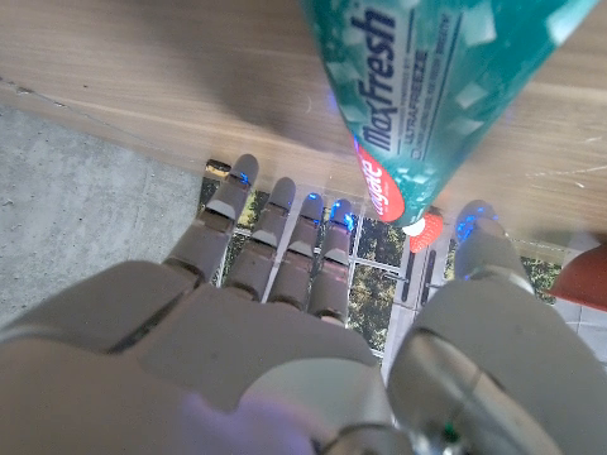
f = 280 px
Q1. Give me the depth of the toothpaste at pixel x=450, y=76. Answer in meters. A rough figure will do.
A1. 0.06 meters

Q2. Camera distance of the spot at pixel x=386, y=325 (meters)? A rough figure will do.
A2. 0.66 meters

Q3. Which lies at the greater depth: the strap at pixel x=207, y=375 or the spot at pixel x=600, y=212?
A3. not visible

